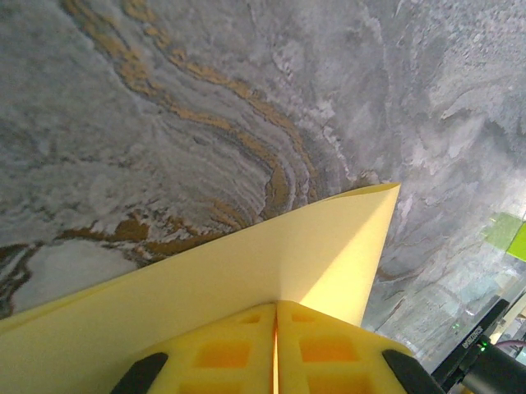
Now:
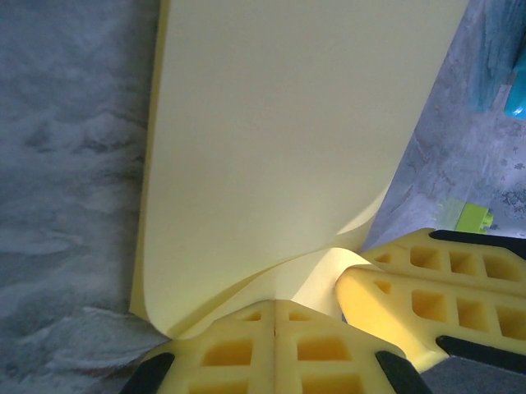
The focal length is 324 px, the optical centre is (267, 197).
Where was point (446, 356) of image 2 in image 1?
out of view
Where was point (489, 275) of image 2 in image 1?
out of view
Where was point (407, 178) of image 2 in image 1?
[390, 304]
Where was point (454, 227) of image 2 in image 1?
[506, 249]
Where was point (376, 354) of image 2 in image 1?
on the gripper
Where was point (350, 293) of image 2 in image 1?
out of view
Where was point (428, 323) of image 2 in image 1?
out of view
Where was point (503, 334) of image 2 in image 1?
out of view
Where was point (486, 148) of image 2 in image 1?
out of view
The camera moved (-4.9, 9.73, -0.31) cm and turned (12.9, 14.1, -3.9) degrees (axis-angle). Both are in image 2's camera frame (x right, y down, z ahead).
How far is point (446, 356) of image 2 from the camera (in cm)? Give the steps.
Same point in image 1: out of view, so can't triangulate
Depth by eye: about 8.7 cm
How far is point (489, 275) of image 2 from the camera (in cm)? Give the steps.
Same point in image 1: out of view, so can't triangulate
Depth by eye: about 11.5 cm
